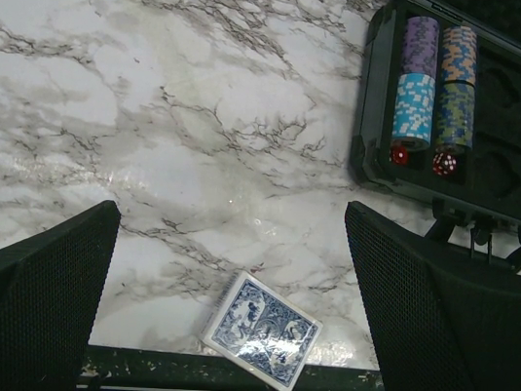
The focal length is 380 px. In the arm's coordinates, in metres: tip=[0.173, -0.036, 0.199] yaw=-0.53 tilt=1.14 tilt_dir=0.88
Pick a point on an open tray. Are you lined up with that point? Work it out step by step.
Open tray: pixel (508, 128)
Where the gripper would land if lowered straight down: (166, 234)
Gap right in the image: about 0.359 m
Gap up in the image: about 0.118 m
Image right, in the arm's axes = (cos(yaw), sin(yaw)) = (cos(-0.53), sin(-0.53)) = (0.863, -0.506)
Image up, in the arm's axes = (-sin(yaw), cos(yaw)) = (0.506, 0.863)
Move = gap right * image right + gap up * image up = 0.359 * (0.863, -0.506) + 0.118 * (0.506, 0.863) = (0.370, -0.080) m
Target = tip + move = (0.173, -0.036) + (0.370, -0.080) = (0.543, -0.116) m
Distance to move = sqrt(0.370^2 + (-0.080)^2) = 0.379 m
Lined up (within 0.02 m)? 0.379 >= 0.02, so no
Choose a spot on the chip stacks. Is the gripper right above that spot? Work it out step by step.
Chip stacks: pixel (418, 84)
Where the gripper would land if lowered straight down: (166, 234)
Gap right in the image: about 0.222 m
Gap up in the image: about 0.142 m
Image right, in the arm's axes = (cos(yaw), sin(yaw)) = (cos(-0.53), sin(-0.53)) = (0.863, -0.506)
Image up, in the arm's axes = (-sin(yaw), cos(yaw)) = (0.506, 0.863)
Move = gap right * image right + gap up * image up = 0.222 * (0.863, -0.506) + 0.142 * (0.506, 0.863) = (0.263, 0.010) m
Target = tip + move = (0.173, -0.036) + (0.263, 0.010) = (0.436, -0.026) m
Distance to move = sqrt(0.263^2 + 0.010^2) = 0.263 m
Lined up (within 0.02 m)? 0.263 >= 0.02, so no
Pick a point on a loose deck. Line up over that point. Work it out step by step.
Loose deck: pixel (262, 330)
Where the gripper would land if lowered straight down: (166, 234)
Gap right in the image: about 0.080 m
Gap up in the image: about -0.078 m
Image right, in the arm's axes = (cos(yaw), sin(yaw)) = (cos(-0.53), sin(-0.53)) = (0.863, -0.506)
Image up, in the arm's axes = (-sin(yaw), cos(yaw)) = (0.506, 0.863)
Move = gap right * image right + gap up * image up = 0.080 * (0.863, -0.506) + (-0.078) * (0.506, 0.863) = (0.030, -0.108) m
Target = tip + move = (0.173, -0.036) + (0.030, -0.108) = (0.203, -0.144) m
Distance to move = sqrt(0.030^2 + (-0.108)^2) = 0.112 m
Lined up to begin with (within 0.02 m)? 0.112 >= 0.02, so no
